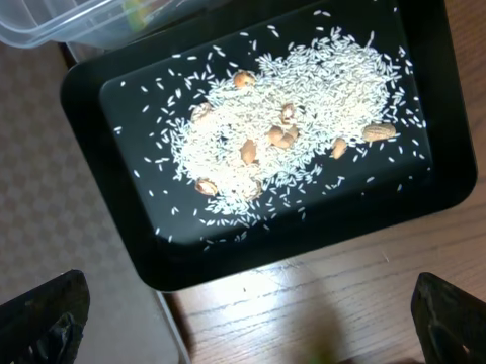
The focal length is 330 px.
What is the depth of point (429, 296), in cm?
8.7
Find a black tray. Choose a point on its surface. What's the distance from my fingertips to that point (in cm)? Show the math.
Where the fingertips would meet: pixel (245, 301), depth: about 9.5 cm
Black tray: pixel (360, 207), depth: about 28.6 cm
Forward = object depth - fingertip depth = 28.6 - 9.5 = 19.1 cm
Right of the fingertips: about 10.0 cm
Down from the fingertips: about -1.1 cm
Total distance = sqrt(forward^2 + right^2 + down^2) = sqrt(19.1^2 + 10.0^2 + (-1.1)^2) = 21.6 cm
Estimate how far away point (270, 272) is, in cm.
30.7
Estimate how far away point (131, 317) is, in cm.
31.6
